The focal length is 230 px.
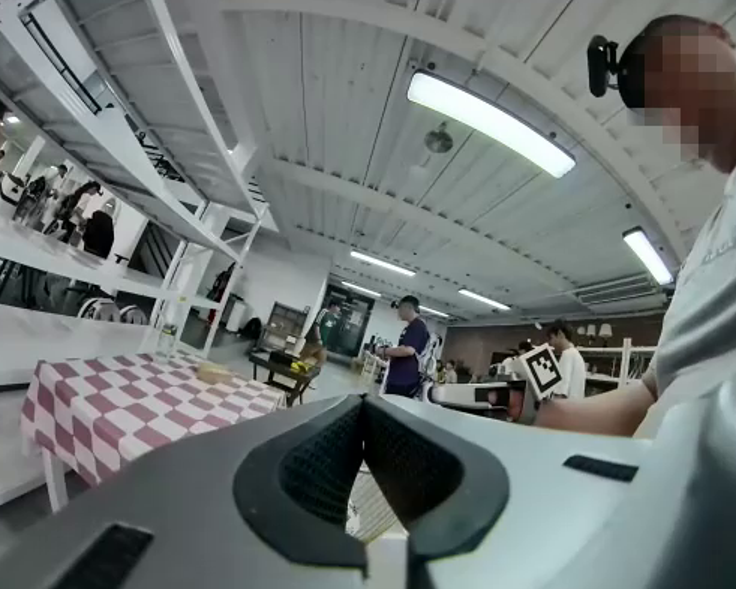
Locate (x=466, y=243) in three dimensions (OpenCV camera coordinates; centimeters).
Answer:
(131.2, -67.0, 283.8)

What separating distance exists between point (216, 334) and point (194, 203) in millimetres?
2880

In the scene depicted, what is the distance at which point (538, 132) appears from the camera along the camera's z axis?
3.340 feet

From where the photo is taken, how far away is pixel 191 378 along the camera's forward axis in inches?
29.50

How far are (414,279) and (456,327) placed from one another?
177.8 cm

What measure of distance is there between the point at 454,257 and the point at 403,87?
2.897m

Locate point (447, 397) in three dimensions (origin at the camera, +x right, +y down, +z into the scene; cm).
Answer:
(10.3, 13.5, 27.5)

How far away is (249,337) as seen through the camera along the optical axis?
190.81 inches

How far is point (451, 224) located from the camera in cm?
279.3

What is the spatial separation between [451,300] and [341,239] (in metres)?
2.966

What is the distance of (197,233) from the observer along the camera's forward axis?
47.50 inches

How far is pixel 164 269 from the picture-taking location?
403.4cm

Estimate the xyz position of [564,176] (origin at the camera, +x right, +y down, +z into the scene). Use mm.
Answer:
(1759, -1039, 1517)

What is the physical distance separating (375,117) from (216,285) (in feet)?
15.173

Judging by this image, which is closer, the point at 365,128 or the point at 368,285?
the point at 365,128

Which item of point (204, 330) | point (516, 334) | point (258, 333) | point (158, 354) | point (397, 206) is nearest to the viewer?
point (158, 354)

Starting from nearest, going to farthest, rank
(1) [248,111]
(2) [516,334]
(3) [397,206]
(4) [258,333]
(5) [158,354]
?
1. (5) [158,354]
2. (1) [248,111]
3. (3) [397,206]
4. (2) [516,334]
5. (4) [258,333]

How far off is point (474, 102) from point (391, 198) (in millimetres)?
1716

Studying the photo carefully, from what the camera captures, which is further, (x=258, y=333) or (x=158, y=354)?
(x=258, y=333)

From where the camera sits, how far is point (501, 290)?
446.7 cm

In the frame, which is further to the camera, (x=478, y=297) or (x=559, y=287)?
(x=478, y=297)

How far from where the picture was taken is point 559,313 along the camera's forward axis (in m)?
3.881

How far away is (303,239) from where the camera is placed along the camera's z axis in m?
4.873
